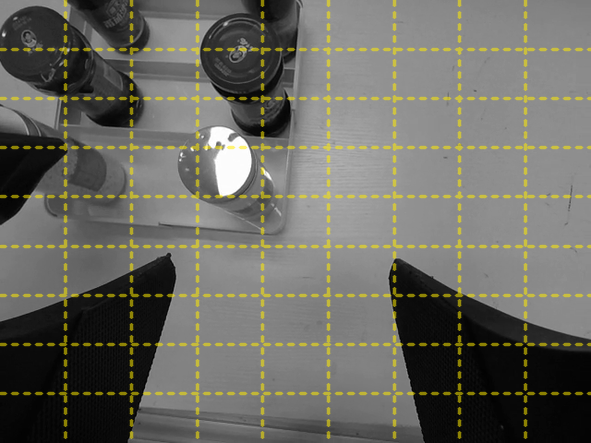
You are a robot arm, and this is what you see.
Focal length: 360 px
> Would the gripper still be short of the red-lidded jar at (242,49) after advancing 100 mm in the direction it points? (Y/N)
Y
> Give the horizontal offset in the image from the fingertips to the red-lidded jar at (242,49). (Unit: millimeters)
left 38 mm
